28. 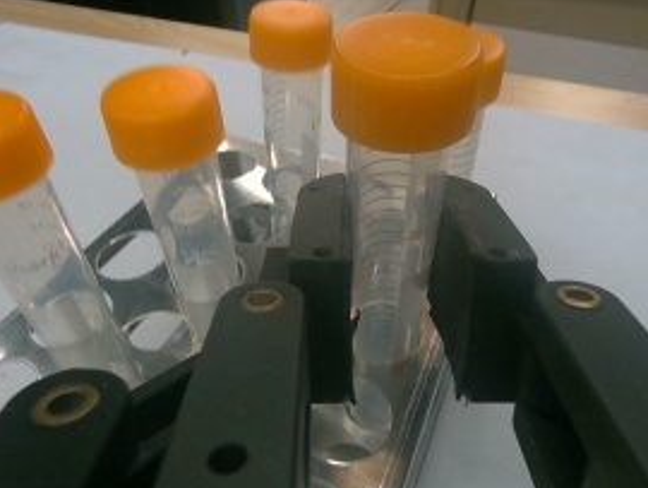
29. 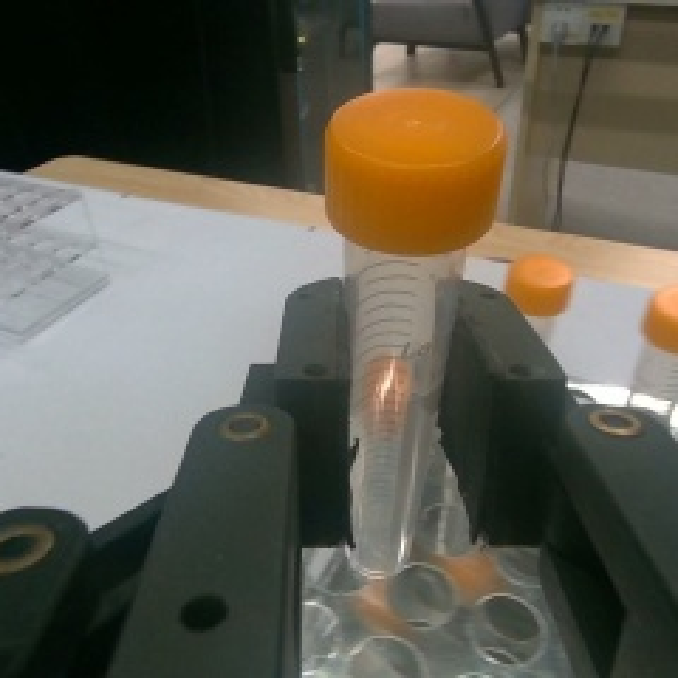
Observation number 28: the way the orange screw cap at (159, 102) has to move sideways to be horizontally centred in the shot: right.
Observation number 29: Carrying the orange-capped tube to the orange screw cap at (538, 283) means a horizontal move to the right in the frame.
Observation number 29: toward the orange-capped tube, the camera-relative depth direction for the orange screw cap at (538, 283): closer
